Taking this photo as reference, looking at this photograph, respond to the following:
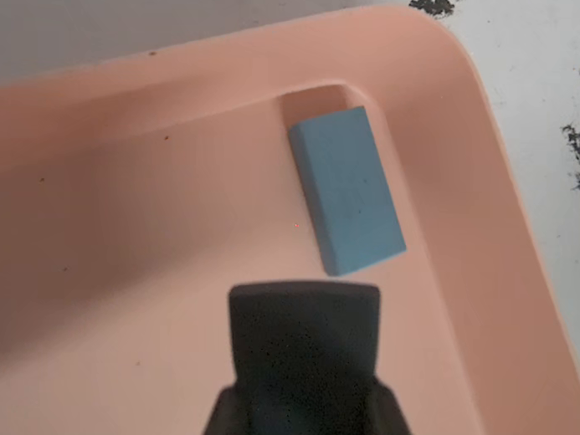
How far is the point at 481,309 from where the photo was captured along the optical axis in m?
0.18

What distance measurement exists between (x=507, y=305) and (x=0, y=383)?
0.444 feet

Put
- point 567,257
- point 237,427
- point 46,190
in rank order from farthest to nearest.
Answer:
point 567,257 → point 46,190 → point 237,427

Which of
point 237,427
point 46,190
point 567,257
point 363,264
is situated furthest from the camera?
point 567,257

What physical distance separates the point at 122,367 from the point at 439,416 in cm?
9.8

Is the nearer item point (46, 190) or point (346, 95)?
point (46, 190)

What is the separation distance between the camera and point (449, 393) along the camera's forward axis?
0.628ft

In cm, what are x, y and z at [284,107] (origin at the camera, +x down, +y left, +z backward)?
(-3.3, 0.1, -17.7)

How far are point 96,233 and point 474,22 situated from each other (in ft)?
0.50

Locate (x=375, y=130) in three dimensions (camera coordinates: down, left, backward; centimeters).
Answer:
(-2.8, -2.9, -18.9)

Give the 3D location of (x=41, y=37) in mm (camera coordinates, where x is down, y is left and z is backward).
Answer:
(-48, 70, -153)

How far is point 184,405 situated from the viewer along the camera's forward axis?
0.16m

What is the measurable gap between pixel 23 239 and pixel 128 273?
1.09 inches

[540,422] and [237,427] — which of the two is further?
[540,422]

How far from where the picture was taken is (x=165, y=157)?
163 millimetres

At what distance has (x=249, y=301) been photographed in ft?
0.31

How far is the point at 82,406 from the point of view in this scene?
15.2 centimetres

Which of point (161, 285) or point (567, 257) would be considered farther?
point (567, 257)

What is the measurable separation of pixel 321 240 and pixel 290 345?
3.13 inches

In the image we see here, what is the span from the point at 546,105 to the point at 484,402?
4.18 inches

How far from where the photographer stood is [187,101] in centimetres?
15.9

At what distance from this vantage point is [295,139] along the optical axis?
0.17 m

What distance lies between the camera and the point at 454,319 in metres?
0.19
